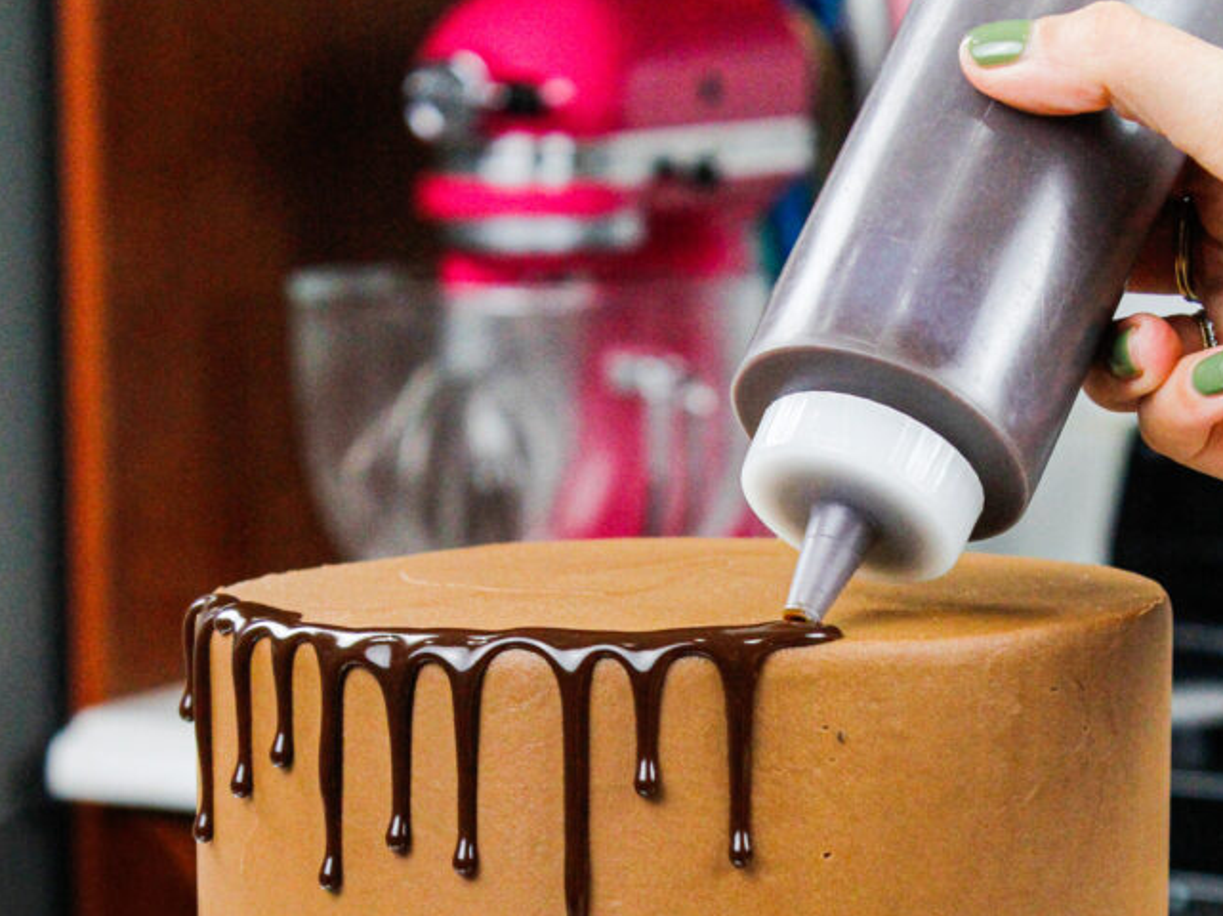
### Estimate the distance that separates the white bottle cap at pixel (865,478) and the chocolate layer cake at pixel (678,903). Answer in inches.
Approx. 3.7 in

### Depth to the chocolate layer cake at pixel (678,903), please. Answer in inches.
Approx. 32.5 in

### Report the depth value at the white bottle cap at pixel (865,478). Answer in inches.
Approx. 32.5 in

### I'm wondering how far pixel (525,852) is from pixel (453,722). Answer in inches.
Approx. 1.2 in

